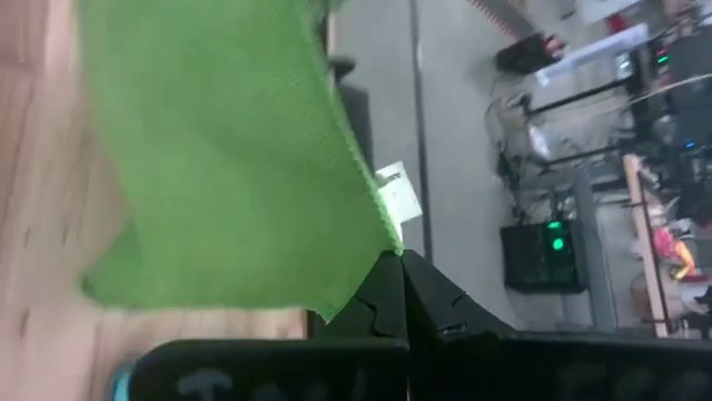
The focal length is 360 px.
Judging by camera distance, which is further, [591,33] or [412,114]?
[591,33]

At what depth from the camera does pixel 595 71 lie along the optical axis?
3.750m

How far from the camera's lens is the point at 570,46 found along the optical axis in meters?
4.296

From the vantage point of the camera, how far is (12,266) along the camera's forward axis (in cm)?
31.5

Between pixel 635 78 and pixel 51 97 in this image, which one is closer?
pixel 51 97

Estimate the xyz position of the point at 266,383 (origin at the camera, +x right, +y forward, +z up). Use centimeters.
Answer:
(-0.9, 3.6, -1.8)

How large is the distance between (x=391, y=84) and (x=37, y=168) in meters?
2.068

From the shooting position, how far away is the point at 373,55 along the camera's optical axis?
2152 millimetres

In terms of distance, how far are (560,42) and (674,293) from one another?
7.449 feet

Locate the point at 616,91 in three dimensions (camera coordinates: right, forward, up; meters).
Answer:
(2.111, 2.904, 0.899)

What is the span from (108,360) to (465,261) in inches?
88.97

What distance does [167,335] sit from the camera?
0.386m

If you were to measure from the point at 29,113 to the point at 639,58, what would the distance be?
3504mm

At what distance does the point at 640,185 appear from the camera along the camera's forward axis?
7.728ft

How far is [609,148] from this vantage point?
113.32 inches

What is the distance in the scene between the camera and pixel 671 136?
98.89 inches

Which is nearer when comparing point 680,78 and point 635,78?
point 680,78

